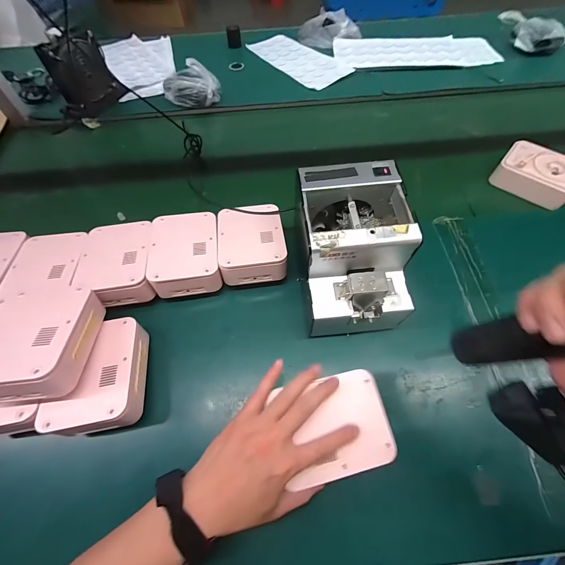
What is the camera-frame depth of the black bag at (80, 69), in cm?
65.1
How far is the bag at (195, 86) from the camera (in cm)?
68.0
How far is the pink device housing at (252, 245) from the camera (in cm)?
44.4
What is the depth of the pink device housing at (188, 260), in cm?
43.7
